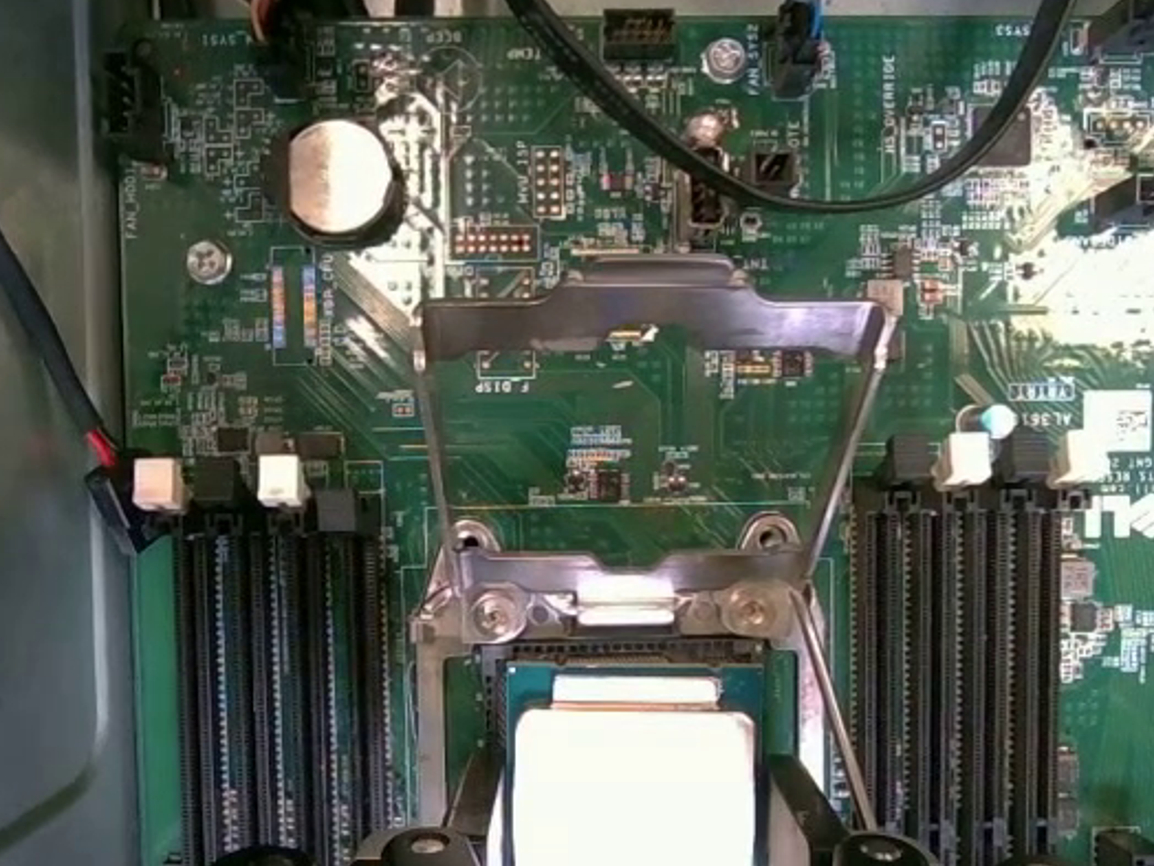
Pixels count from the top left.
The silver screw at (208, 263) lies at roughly 16 cm from the camera.
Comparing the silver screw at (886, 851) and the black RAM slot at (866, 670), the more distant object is the black RAM slot.
